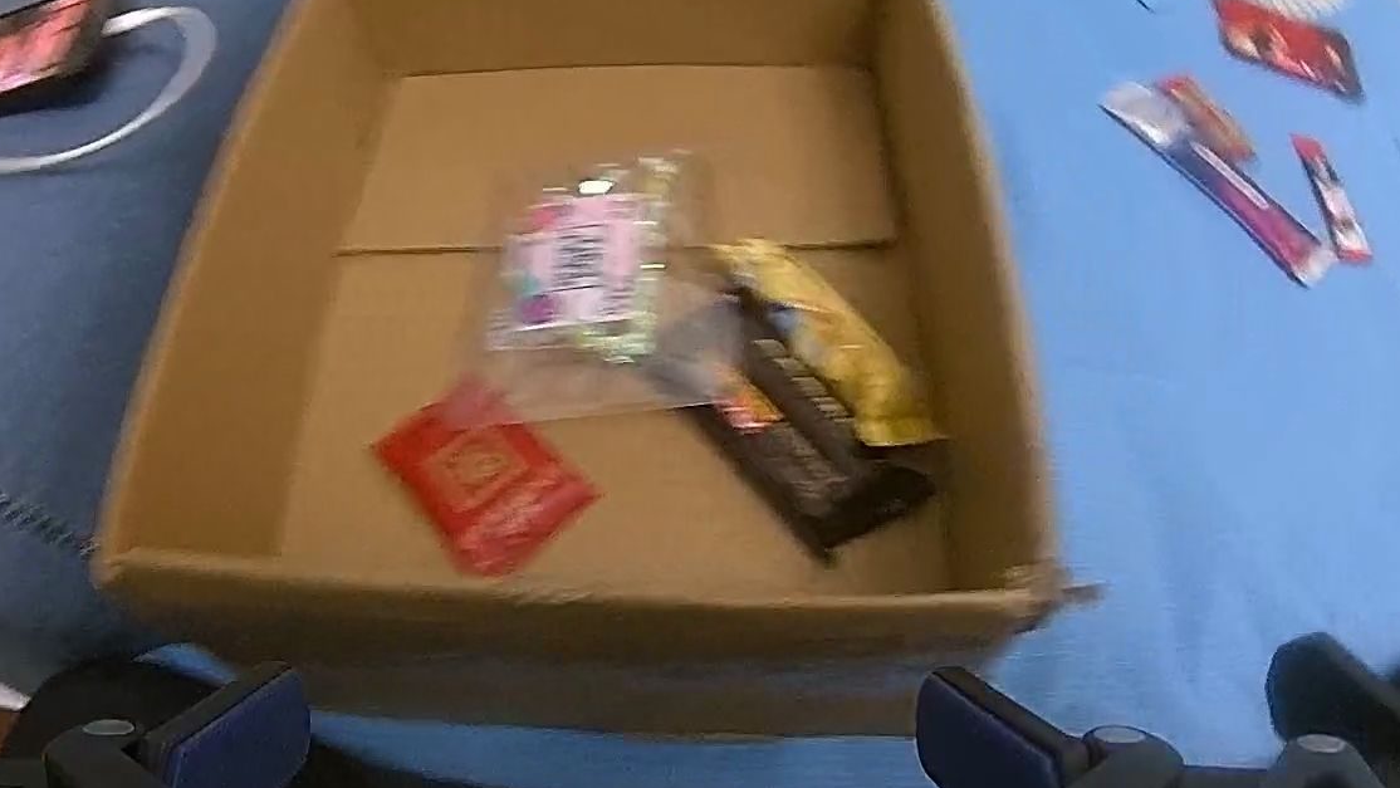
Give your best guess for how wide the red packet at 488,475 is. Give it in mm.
About 54 mm.

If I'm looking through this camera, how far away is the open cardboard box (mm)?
About 338 mm.

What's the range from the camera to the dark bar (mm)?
About 338 mm.

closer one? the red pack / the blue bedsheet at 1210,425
The blue bedsheet.

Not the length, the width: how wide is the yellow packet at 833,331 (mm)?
About 30 mm.

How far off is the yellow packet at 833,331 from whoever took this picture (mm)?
About 351 mm.

